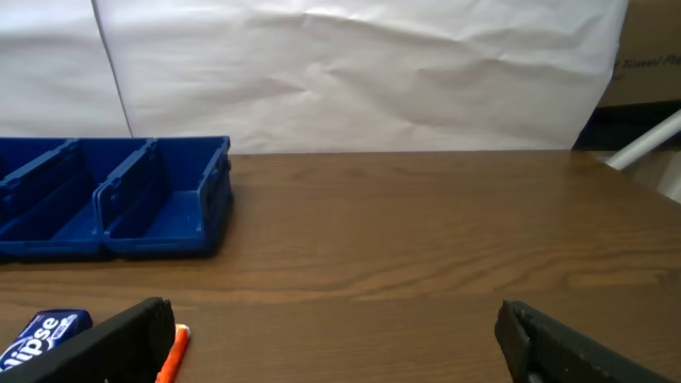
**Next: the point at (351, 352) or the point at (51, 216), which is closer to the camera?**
Closer: the point at (351, 352)

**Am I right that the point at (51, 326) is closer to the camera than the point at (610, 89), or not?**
yes

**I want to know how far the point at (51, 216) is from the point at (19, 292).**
My estimate is 0.092 m.

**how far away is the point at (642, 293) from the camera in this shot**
The camera is 0.337 m from the point at (642, 293).

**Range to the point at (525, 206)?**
Roughly 0.474 m from the viewpoint.

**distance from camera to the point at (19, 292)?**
The camera is 0.328 m from the point at (19, 292).

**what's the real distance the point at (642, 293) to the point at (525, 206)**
Around 0.164 m.

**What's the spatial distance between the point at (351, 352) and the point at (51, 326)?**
roughly 0.225 m

